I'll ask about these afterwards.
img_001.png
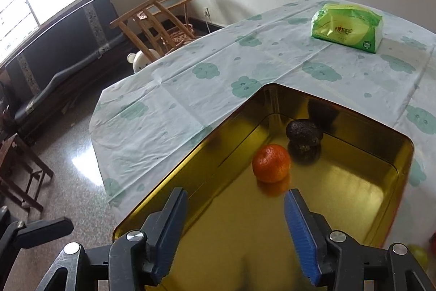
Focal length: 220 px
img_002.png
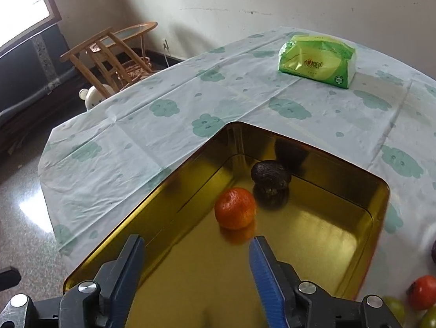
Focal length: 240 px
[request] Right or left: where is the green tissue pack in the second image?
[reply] Right.
